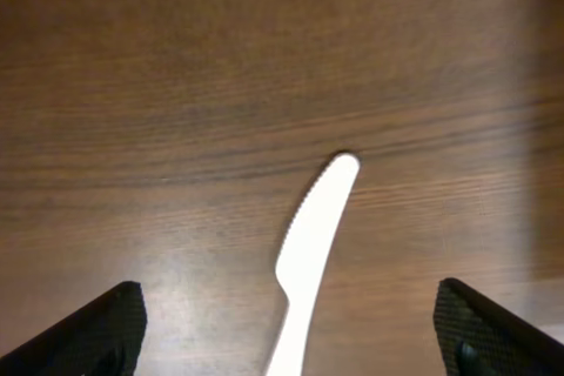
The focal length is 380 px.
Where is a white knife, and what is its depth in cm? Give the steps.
Position in the image: (306, 248)
Endpoints: (278, 256), (323, 269)
Size in the image = sqrt((323 - 278)^2 + (269 - 256)^2) = 47 px
Actual size: about 2.3 cm
Depth = focal length * actual size / size in the image = 380 * 2.3 / 47 = 18.6 cm
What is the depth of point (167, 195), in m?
0.179
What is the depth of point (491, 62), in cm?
14.7
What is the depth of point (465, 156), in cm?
16.2
